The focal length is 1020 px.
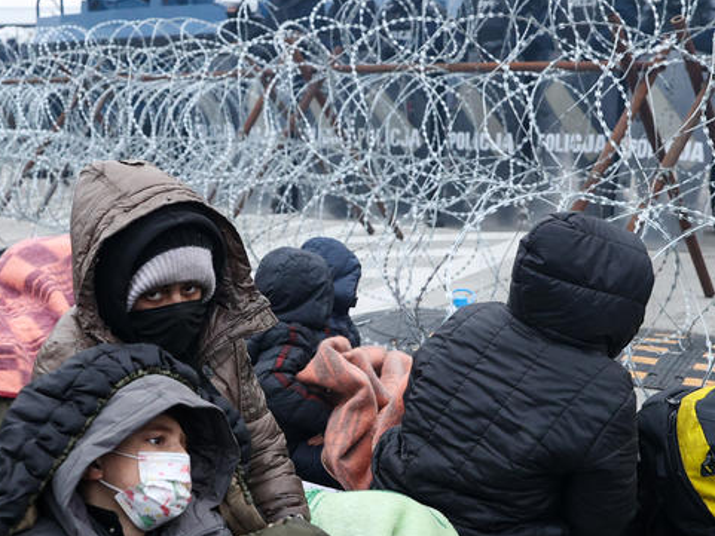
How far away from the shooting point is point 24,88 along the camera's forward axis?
963 centimetres

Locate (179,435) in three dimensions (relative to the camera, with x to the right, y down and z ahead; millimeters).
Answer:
(-385, 363, 2205)

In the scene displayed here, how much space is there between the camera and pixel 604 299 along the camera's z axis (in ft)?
8.93

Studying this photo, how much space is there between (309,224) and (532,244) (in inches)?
284

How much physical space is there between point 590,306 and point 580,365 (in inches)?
6.5

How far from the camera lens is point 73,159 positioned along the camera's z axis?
844cm

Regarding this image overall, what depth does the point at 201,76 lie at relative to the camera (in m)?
7.57

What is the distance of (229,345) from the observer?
9.22 feet

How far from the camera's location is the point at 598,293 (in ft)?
8.92

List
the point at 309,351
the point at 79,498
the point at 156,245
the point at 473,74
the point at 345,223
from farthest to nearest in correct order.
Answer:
the point at 345,223, the point at 473,74, the point at 309,351, the point at 156,245, the point at 79,498

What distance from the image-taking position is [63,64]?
9400 mm

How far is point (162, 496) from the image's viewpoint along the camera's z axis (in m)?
2.12

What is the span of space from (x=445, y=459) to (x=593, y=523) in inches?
17.5

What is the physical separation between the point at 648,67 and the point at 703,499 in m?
3.73

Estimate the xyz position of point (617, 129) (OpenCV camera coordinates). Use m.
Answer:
(1.53, -0.82, 5.96)

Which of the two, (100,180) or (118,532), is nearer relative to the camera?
(118,532)

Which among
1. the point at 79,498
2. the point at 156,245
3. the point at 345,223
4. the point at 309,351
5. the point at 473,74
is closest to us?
the point at 79,498

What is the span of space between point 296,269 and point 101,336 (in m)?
1.20

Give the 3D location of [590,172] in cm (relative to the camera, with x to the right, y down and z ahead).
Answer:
(134, -55, 580)

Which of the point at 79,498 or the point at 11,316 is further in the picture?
the point at 11,316

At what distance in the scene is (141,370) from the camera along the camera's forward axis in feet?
7.28

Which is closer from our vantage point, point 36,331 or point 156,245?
point 156,245

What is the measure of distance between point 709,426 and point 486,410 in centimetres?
65
